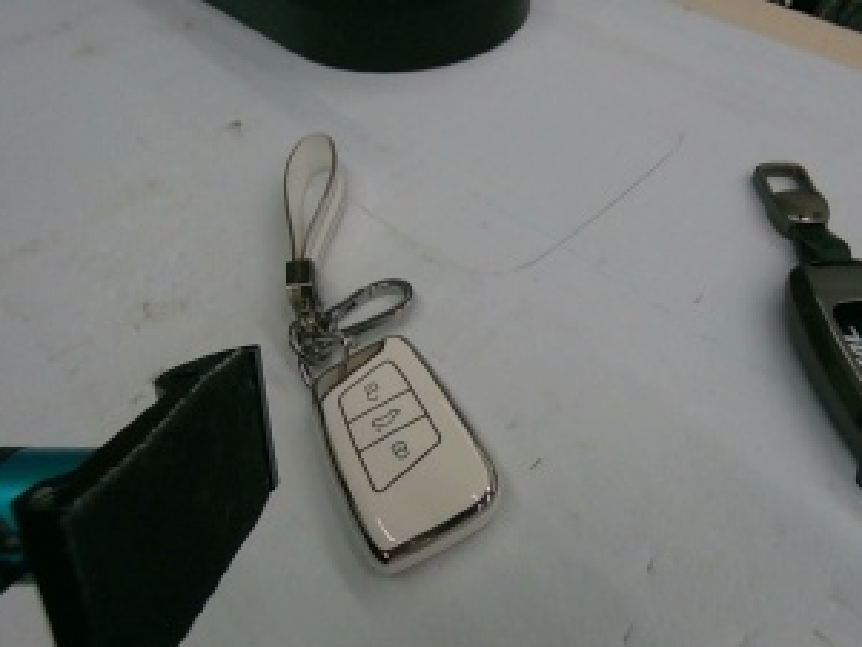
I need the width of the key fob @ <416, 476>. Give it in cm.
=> That'd be about 3.7cm.
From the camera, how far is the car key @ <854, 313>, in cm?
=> It's roughly 20.1cm from the lens.
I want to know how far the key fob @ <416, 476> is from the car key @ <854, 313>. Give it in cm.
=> About 14.8cm.
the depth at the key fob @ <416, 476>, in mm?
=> Roughly 166mm.
